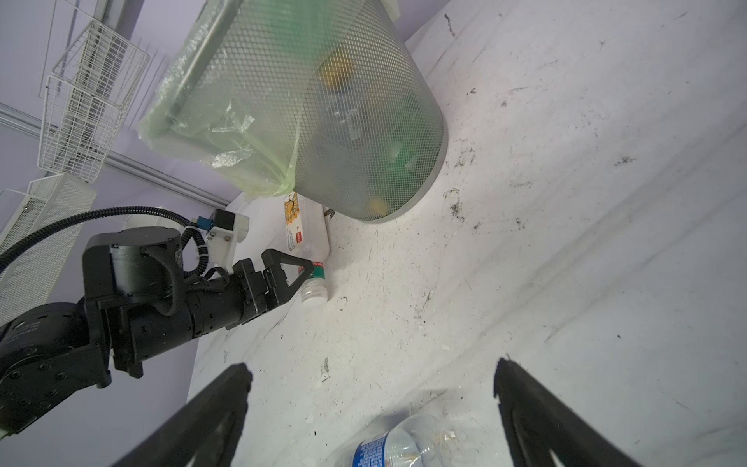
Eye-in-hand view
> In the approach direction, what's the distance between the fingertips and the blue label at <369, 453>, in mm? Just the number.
70
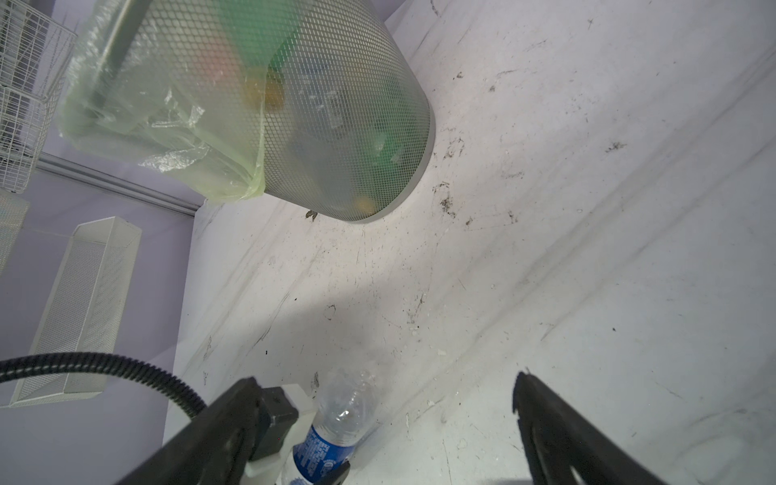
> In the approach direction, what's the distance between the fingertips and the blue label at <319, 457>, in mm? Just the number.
76
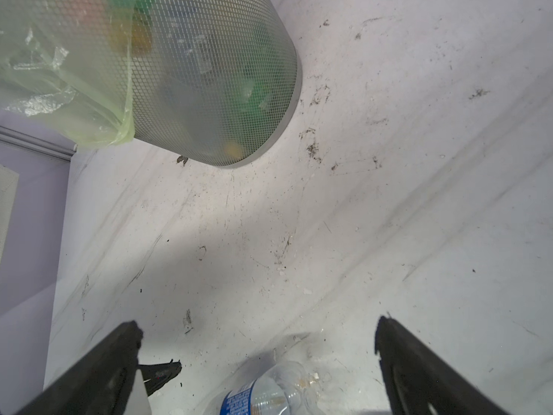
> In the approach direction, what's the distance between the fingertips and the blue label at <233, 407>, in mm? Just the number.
63
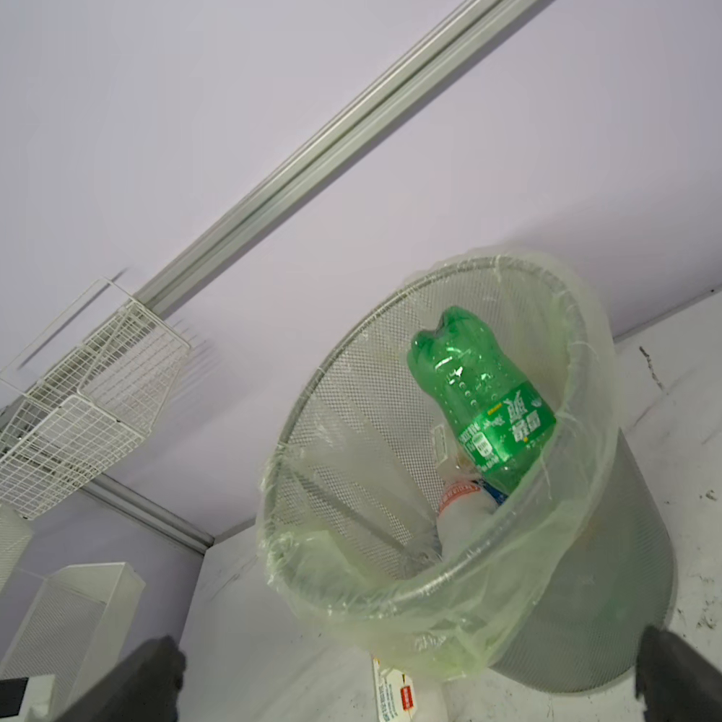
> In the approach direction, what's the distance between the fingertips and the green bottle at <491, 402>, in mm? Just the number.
211
